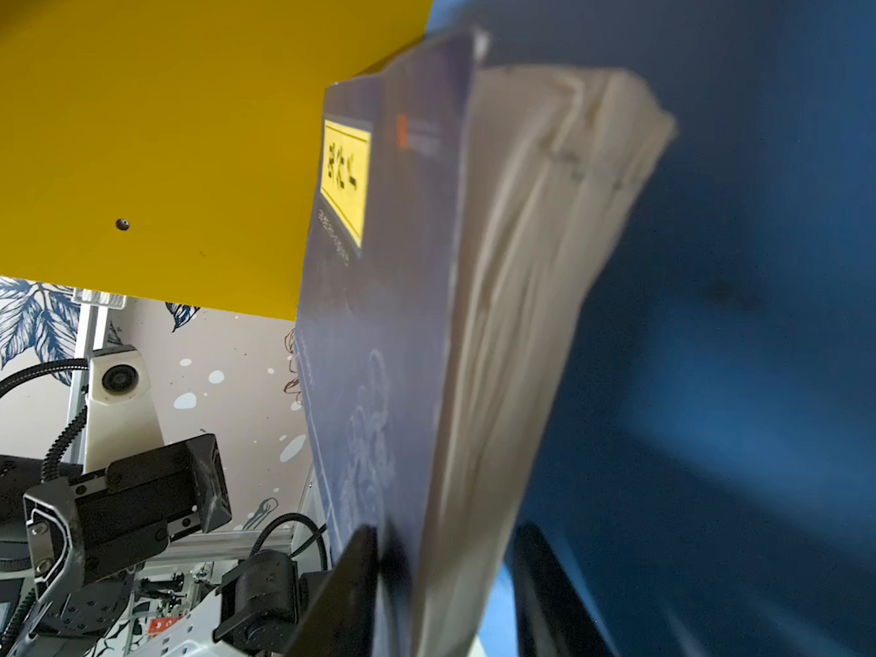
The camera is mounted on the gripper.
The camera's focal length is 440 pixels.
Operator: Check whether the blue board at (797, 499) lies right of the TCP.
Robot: Yes.
